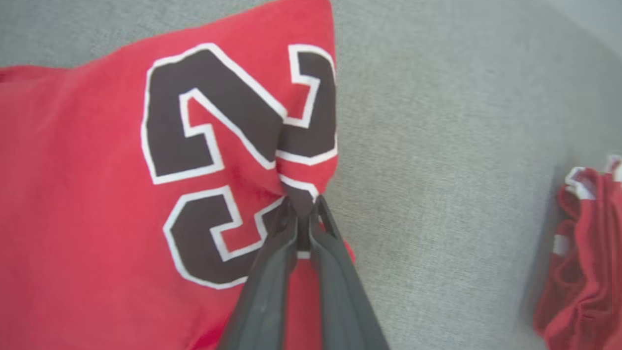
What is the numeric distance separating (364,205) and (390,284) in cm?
6.0

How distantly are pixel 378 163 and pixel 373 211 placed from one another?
0.034 metres

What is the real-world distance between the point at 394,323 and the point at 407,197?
0.299ft

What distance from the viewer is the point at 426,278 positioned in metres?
0.171

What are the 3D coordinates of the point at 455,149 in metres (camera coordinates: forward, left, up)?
(0.184, -0.109, 0.019)

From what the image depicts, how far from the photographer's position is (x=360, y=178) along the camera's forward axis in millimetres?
167

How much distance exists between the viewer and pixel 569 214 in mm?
192

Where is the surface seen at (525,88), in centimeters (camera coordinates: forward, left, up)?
(20.8, -18.4, 7.4)

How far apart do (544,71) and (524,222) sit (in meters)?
0.139

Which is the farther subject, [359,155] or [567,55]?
[567,55]

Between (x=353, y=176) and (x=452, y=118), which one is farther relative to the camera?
(x=452, y=118)

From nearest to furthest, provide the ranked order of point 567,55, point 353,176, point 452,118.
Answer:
point 353,176
point 452,118
point 567,55

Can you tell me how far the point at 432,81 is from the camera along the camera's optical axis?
0.188 meters

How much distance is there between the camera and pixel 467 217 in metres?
0.181

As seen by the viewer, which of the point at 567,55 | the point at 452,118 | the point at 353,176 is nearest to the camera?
the point at 353,176

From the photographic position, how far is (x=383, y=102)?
17.7cm

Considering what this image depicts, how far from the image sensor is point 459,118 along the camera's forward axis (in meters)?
0.188

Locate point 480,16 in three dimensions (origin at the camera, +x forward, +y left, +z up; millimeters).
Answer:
(210, -144, 135)

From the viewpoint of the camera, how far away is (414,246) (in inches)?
6.73

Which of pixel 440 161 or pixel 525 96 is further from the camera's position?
pixel 525 96

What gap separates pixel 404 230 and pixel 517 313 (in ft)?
0.422

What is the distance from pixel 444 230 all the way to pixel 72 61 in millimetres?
267

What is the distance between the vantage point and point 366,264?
0.164m
